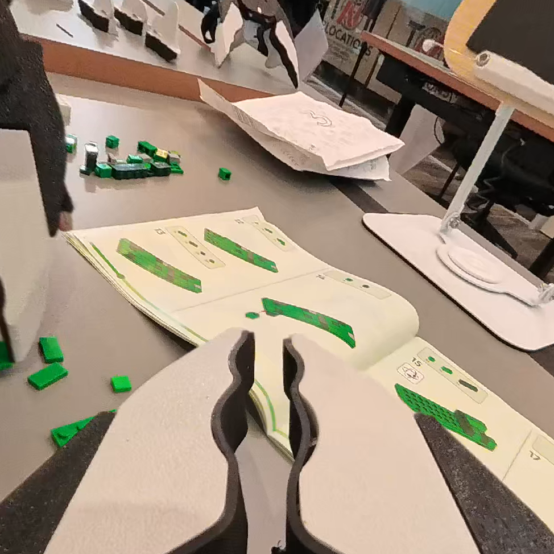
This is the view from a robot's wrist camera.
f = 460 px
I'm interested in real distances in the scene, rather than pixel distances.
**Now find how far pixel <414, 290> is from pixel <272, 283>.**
6.1 inches

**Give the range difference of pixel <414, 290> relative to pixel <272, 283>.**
3.4 inches

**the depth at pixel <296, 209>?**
19.0 inches

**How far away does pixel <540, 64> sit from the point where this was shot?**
17.5 inches

